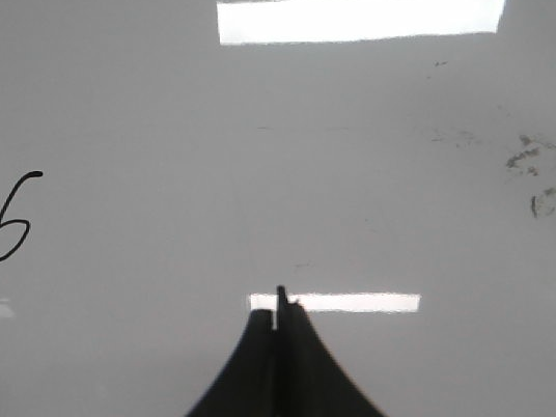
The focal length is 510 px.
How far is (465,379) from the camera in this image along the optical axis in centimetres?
32.3

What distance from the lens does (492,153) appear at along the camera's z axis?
1.171 feet

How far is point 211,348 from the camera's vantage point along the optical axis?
1.087 feet

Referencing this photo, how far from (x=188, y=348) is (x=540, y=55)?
32.0cm

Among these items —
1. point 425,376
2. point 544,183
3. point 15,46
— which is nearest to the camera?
point 425,376

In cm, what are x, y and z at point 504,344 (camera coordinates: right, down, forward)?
(14.3, 8.6, 32.7)

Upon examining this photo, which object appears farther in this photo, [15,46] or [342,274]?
[15,46]

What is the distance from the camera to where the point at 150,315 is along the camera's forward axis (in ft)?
1.105

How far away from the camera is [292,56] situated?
37.6 cm

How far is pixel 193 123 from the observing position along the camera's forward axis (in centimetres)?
36.7

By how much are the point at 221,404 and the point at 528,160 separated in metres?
0.338

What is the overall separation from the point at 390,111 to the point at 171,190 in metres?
0.165

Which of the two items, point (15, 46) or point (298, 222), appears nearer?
point (298, 222)

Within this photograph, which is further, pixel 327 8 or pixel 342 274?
pixel 327 8

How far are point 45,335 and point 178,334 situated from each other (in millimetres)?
88

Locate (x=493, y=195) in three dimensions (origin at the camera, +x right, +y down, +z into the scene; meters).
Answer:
(0.146, -0.009, 0.350)

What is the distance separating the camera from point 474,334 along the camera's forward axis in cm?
32.9

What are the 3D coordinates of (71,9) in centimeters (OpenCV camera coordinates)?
(-15.7, -15.1, 38.8)

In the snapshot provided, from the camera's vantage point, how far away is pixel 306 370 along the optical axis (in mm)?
84

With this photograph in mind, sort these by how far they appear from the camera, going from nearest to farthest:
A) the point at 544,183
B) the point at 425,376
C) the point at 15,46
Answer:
the point at 425,376 < the point at 544,183 < the point at 15,46

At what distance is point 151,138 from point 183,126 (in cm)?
2.4

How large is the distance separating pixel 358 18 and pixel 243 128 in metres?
0.120

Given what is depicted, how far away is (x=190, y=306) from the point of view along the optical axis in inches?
13.29
